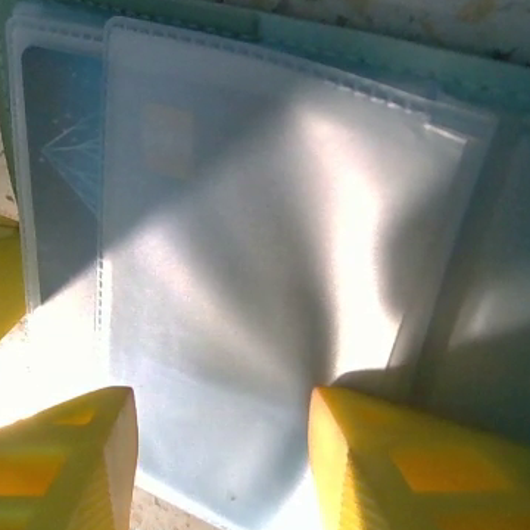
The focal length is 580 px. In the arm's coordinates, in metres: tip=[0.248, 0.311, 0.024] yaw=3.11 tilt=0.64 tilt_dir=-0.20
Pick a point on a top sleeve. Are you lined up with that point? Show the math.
Top sleeve: pixel (243, 255)
Spot straight below the gripper: (244, 396)
Error right in the image ≈ 0.001 m
Error up in the image ≈ 0.027 m
Image right, in the arm's axes = (cos(yaw), sin(yaw)) = (cos(3.11), sin(3.11)) = (-1.000, 0.032)
Image up, in the arm's axes = (-sin(yaw), cos(yaw)) = (-0.032, -1.000)
Move = error right * image right + error up * image up = 0.001 * (-1.000, 0.032) + 0.027 * (-0.032, -1.000) = (-0.002, -0.027) m
Goal = tip + move = (0.248, 0.311) + (-0.002, -0.027) = (0.246, 0.284) m
Distance to move = sqrt((-0.002)^2 + (-0.027)^2) = 0.027 m
Lined up (within 0.02 m)? 0.027 >= 0.02, so no
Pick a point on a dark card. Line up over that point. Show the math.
Dark card: pixel (59, 137)
Spot straight below the gripper: (244, 396)
Error right in the image ≈ -0.035 m
Error up in the image ≈ 0.041 m
Image right, in the arm's axes = (cos(yaw), sin(yaw)) = (cos(3.11), sin(3.11)) = (-1.000, 0.032)
Image up, in the arm's axes = (-sin(yaw), cos(yaw)) = (-0.032, -1.000)
Move = error right * image right + error up * image up = -0.035 * (-1.000, 0.032) + 0.041 * (-0.032, -1.000) = (0.034, -0.042) m
Goal = tip + move = (0.248, 0.311) + (0.034, -0.042) = (0.282, 0.269) m
Distance to move = sqrt(0.034^2 + (-0.042)^2) = 0.054 m
Lined up to begin with (within 0.02 m)? 0.054 >= 0.02, so no
